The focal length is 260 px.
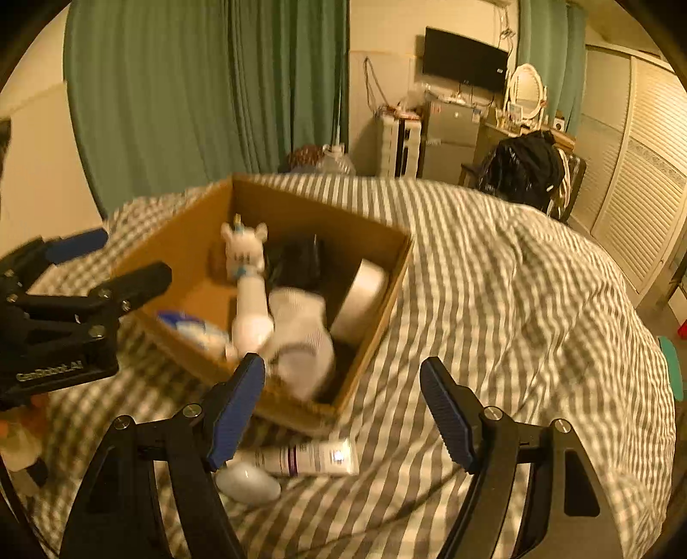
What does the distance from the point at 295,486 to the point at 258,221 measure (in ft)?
0.937

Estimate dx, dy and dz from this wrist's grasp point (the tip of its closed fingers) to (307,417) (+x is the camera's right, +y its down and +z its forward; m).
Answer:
(-0.022, 0.038, 0.012)

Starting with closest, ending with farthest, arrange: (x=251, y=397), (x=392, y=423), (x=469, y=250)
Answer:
(x=251, y=397) → (x=392, y=423) → (x=469, y=250)

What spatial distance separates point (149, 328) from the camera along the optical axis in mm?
166

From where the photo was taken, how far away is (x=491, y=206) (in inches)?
18.48

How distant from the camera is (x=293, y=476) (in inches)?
7.17

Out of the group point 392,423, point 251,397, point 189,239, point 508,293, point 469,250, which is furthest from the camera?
point 469,250

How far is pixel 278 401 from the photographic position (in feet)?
0.464

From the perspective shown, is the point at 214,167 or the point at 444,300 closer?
the point at 444,300

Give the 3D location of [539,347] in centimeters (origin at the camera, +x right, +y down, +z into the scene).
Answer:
(22.6, 6.7, 23.9)

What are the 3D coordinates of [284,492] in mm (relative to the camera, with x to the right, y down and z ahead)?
(-50, 171, 171)

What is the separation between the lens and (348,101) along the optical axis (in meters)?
1.729

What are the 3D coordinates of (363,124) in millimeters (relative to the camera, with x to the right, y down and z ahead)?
(164, -1342, 1860)

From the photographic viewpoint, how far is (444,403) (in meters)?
0.084

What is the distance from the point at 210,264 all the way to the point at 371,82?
208.2 cm

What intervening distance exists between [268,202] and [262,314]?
0.412ft

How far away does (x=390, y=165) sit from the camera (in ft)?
5.594

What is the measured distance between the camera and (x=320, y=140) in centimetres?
205.9

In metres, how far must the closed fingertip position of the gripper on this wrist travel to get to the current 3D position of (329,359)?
0.070

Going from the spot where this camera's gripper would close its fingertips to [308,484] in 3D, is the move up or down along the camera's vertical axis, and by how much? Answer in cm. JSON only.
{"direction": "down", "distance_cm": 12.6}

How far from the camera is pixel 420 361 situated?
0.251m

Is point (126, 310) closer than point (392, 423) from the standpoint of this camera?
Yes

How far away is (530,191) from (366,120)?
1425mm

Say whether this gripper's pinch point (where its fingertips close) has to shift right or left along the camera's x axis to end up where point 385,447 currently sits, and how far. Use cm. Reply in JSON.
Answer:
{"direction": "right", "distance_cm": 3.5}

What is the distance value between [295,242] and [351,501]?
26.0 cm

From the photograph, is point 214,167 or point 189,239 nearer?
point 189,239

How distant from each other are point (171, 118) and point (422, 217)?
53.68 inches
